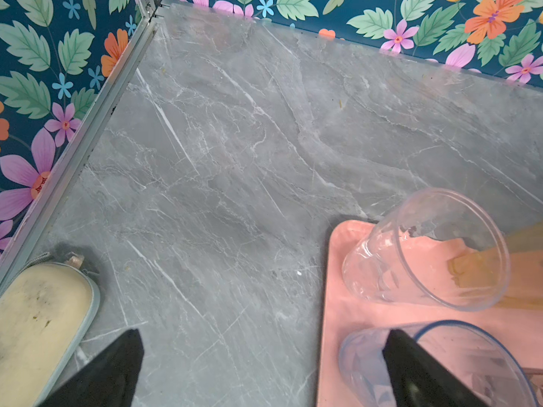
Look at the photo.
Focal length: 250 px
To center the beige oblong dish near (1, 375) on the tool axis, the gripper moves 21.7 centimetres left and 12.3 centimetres down.
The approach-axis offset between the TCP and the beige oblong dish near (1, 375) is 5.9 centimetres.
